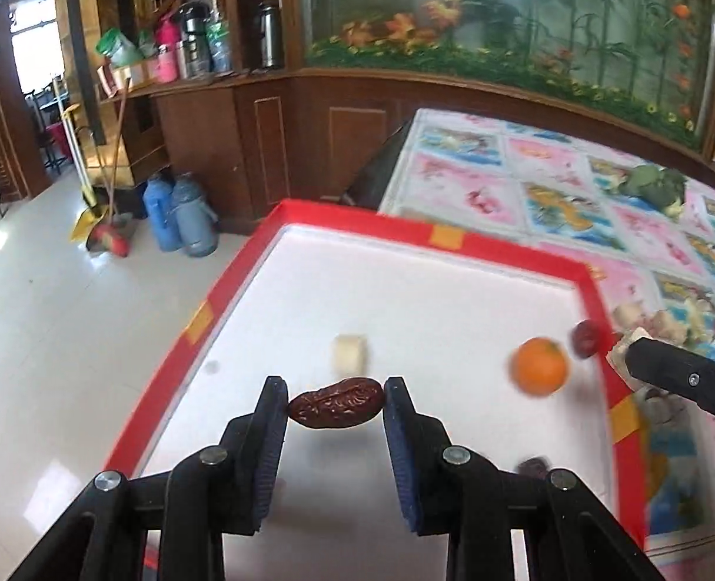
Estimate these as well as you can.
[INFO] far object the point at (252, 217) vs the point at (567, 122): The point at (252, 217)
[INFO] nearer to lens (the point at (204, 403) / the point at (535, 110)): The point at (204, 403)
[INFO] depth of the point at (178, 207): 1.38 metres
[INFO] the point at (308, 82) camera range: 1.24 metres
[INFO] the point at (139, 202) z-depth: 1.70 metres
